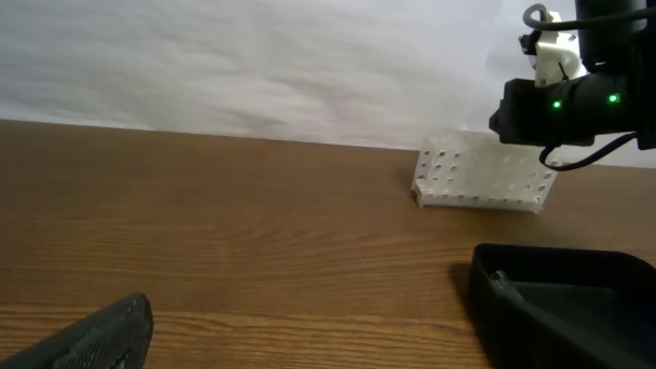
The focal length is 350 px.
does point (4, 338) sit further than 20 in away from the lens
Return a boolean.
false
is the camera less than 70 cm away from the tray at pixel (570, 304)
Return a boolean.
true
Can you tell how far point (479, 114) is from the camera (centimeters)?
62.3 cm
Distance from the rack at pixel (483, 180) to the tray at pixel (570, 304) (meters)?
0.181 m
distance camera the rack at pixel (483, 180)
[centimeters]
47.4 cm
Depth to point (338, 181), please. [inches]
20.4 in
